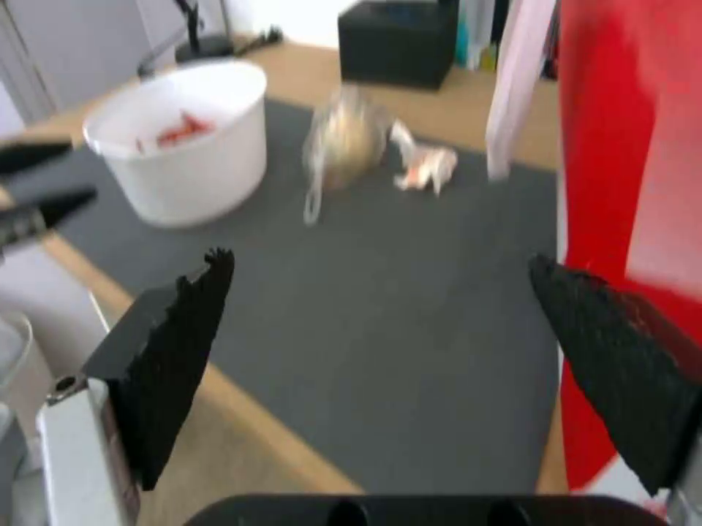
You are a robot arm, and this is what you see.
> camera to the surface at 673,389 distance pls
7.1 centimeters
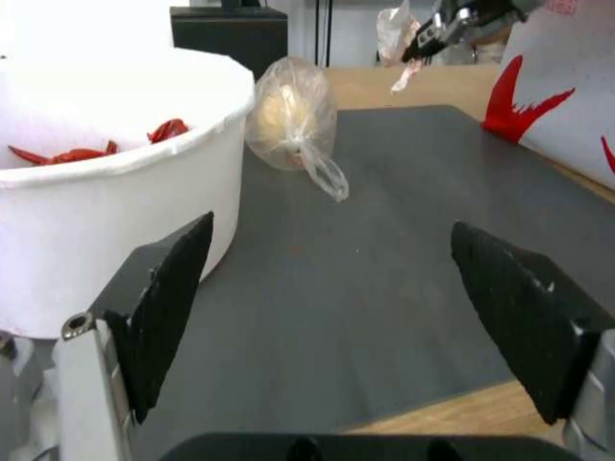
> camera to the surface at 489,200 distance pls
31.9 centimeters
